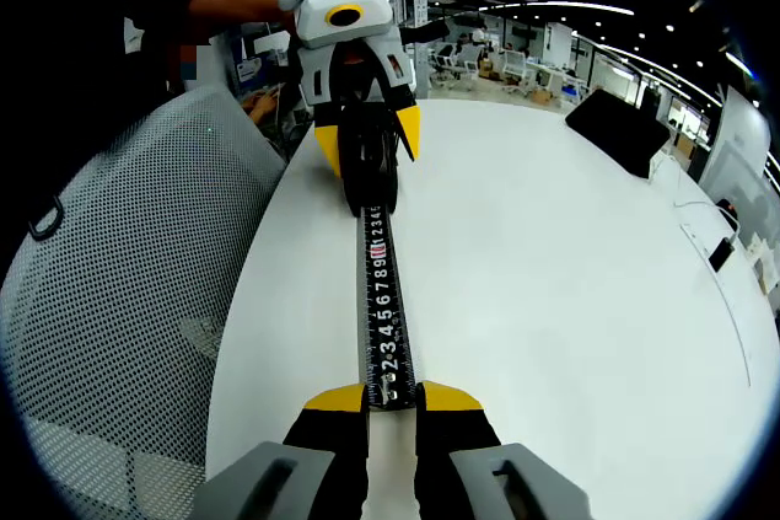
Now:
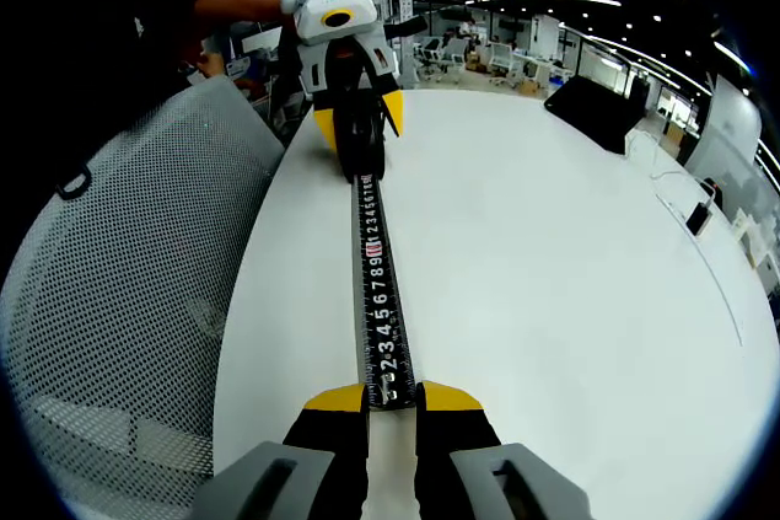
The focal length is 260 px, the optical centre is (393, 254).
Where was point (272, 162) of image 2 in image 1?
[272, 177]
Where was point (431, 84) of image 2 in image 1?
[444, 91]
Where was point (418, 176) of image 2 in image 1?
[434, 205]
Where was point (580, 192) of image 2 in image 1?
[608, 226]
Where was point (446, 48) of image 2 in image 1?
[459, 55]
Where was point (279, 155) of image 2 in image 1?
[280, 170]
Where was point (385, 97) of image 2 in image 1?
[399, 113]
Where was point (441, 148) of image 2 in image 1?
[460, 169]
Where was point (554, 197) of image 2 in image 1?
[582, 233]
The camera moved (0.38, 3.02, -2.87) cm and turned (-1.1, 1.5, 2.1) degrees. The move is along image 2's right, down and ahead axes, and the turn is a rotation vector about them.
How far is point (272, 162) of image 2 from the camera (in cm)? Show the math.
Same point in image 1: (272, 177)
Lens distortion: too large to triangulate
Depth by eye: about 31.7 cm
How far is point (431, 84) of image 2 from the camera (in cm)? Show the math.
Same point in image 1: (444, 91)
Lens distortion: too large to triangulate
Depth by eye: about 283.8 cm
